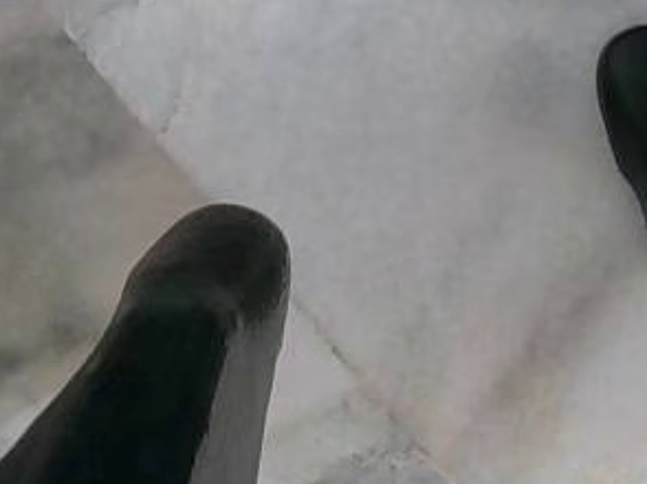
What depth does the camera see the spot at pixel (463,315) at (millimeters)? Answer: 623
I need the actual distance from the spot at pixel (115,104) to the floor seen at (357,67), not the on-screen one. Give it in millimeters. Answer: 175
Need to know the nearer one: the spot at pixel (60,423) or the spot at pixel (555,469). Answer: spot at pixel (60,423)
Looking at this photo, what's the depth of the floor seen at (357,67) (millimeters)? Answer: 601
So how far away from us is the spot at pixel (555,443) in this picture (millimeters)? Answer: 627
